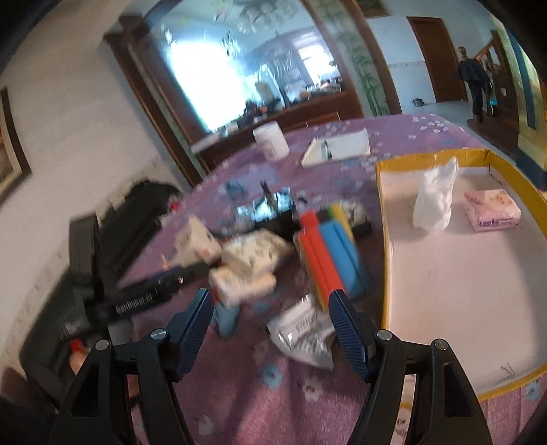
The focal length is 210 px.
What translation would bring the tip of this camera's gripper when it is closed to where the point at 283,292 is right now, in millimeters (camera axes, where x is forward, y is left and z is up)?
(102, -14, -27)

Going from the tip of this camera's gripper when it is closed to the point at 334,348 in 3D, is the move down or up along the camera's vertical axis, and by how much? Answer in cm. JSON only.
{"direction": "down", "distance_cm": 5.9}

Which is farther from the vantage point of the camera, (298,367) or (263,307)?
(263,307)

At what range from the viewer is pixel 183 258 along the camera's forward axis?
0.28 meters

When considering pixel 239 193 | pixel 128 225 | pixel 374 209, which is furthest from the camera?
pixel 128 225

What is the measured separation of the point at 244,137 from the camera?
1.30 m

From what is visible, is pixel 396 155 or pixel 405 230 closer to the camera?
pixel 405 230

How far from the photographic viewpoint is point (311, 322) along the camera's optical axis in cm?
16.9

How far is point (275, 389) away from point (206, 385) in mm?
77

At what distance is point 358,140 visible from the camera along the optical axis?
47.9cm

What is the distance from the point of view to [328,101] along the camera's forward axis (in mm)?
1011

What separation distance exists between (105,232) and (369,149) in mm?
1491

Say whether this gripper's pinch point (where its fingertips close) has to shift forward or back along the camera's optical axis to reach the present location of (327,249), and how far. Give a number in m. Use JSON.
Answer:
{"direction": "forward", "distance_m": 0.063}

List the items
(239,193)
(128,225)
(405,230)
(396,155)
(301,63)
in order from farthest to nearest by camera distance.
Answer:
(128,225) > (301,63) > (239,193) > (396,155) > (405,230)

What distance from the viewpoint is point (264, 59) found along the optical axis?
103.1 cm

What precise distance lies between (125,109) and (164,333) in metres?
2.16

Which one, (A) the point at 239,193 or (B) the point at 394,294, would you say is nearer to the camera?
(B) the point at 394,294

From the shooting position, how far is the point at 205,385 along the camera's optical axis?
0.17 m

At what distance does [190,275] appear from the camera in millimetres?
197

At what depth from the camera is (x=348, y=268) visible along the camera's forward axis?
178mm

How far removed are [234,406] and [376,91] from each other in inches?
60.33

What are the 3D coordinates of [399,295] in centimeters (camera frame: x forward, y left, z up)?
(16.2, -11.9, -5.4)

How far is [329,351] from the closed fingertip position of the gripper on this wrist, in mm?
76

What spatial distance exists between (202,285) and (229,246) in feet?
0.35

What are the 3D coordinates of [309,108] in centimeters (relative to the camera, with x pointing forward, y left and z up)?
(107.1, -23.8, 76.1)

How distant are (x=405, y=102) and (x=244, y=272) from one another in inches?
188.94

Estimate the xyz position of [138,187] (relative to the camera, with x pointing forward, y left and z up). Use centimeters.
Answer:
(140.4, 104.0, 38.9)
